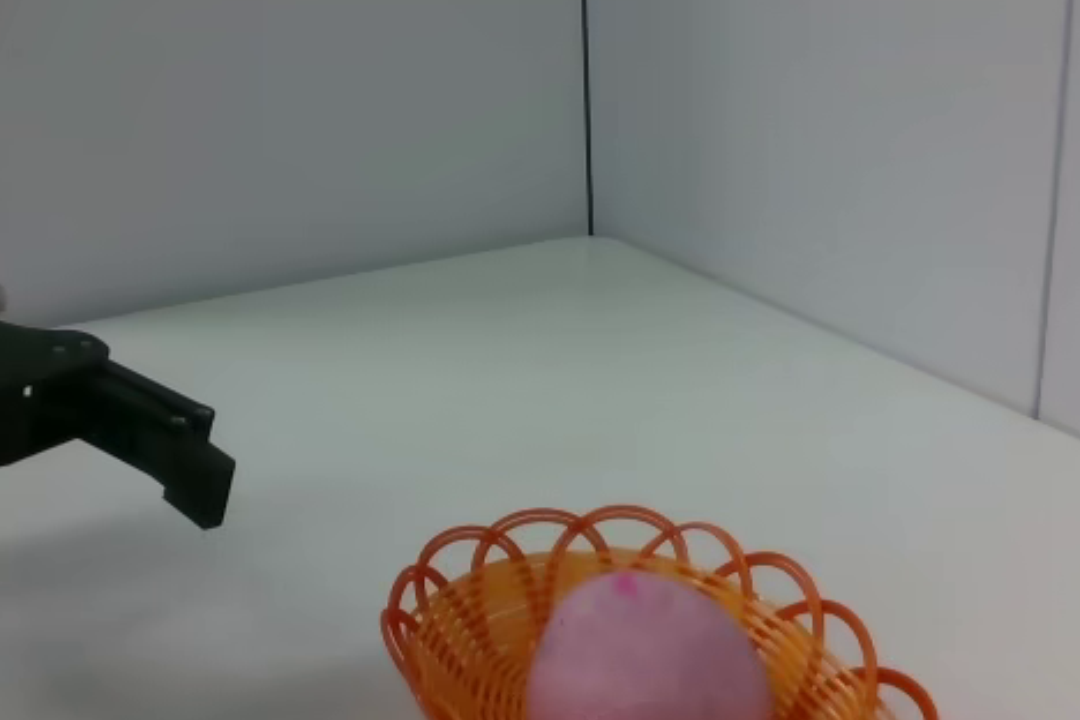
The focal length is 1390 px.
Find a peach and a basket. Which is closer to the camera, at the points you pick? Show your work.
Peach: at (647, 691), depth ≈ 36.6 cm
Basket: at (451, 635), depth ≈ 43.7 cm
Depths: 36.6 < 43.7
Closer: peach
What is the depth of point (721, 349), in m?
0.730
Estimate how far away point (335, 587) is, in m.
0.521
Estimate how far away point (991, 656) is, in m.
0.449
